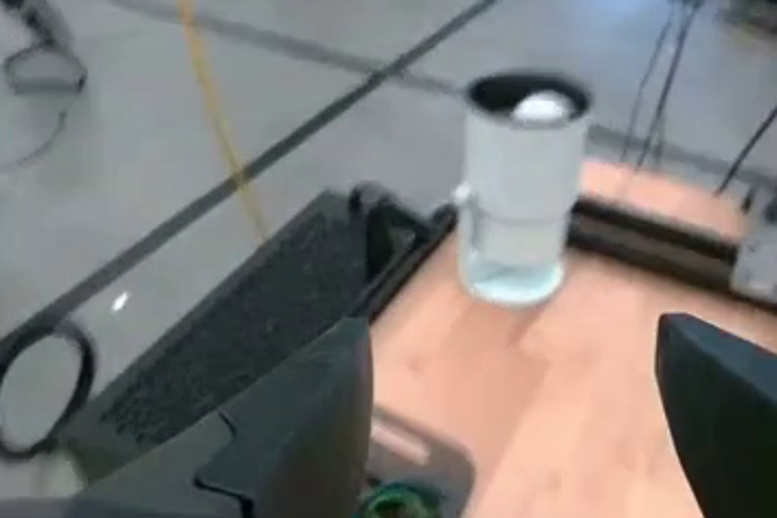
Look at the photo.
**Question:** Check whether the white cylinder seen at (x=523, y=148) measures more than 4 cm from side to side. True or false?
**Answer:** True.

